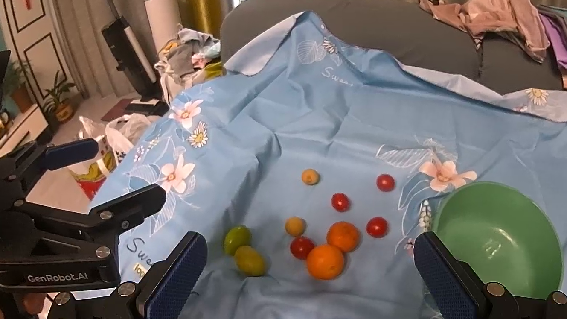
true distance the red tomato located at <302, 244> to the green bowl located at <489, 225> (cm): 27.9
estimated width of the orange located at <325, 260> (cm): 4.5
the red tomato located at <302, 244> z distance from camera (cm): 32.4
